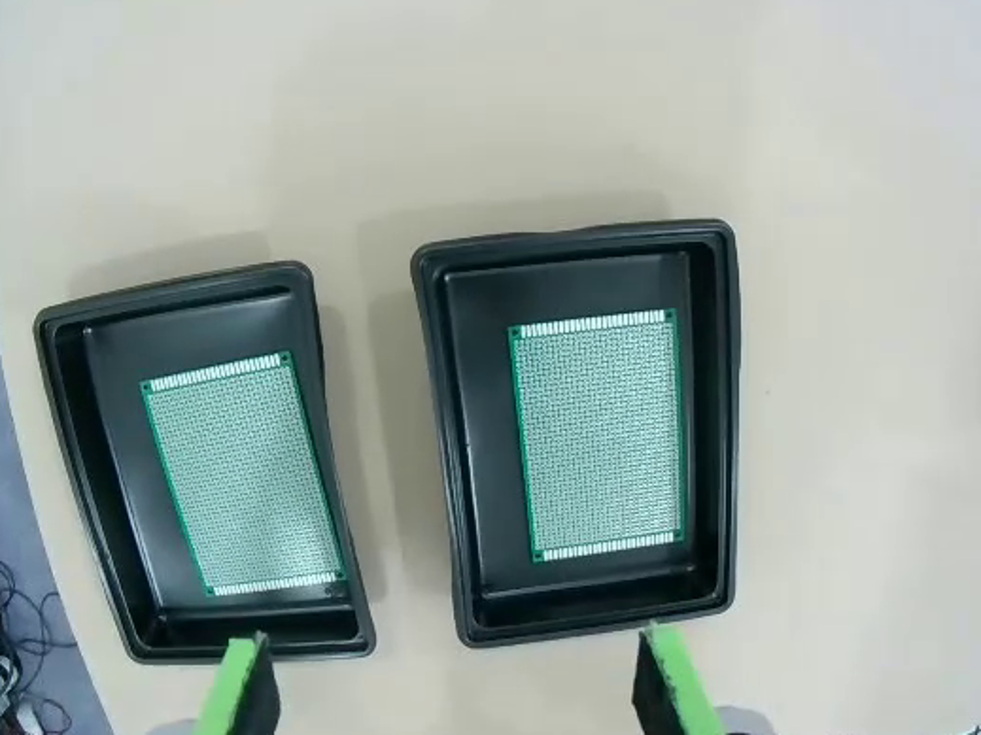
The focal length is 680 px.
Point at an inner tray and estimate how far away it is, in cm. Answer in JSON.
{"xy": [709, 278], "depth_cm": 27.7}
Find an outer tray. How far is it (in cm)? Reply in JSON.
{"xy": [99, 352], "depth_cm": 30.2}
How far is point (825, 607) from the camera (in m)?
0.356
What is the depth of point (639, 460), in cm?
32.5
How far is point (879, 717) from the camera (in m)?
0.385
